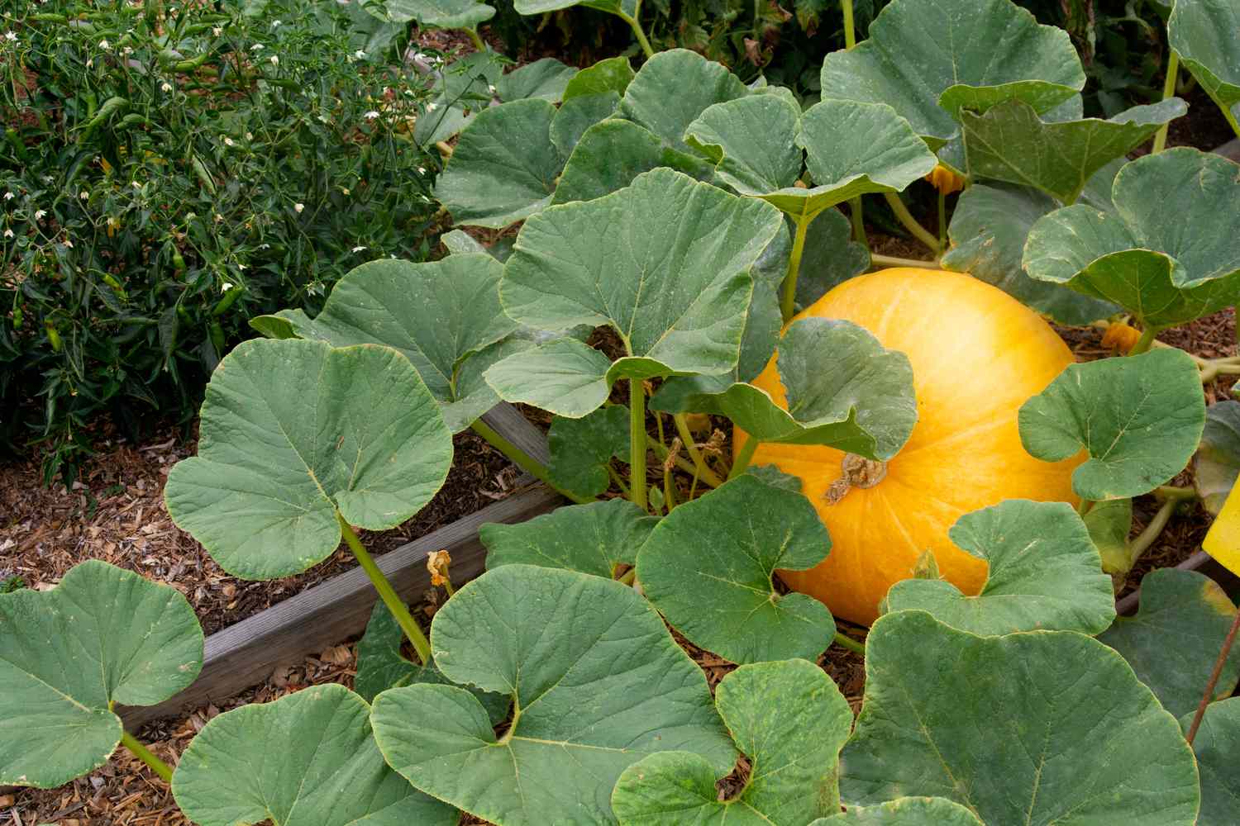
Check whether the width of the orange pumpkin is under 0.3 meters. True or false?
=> False.
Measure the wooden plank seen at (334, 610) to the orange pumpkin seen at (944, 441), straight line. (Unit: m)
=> 0.68 meters.
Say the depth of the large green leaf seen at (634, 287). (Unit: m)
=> 1.74 meters.
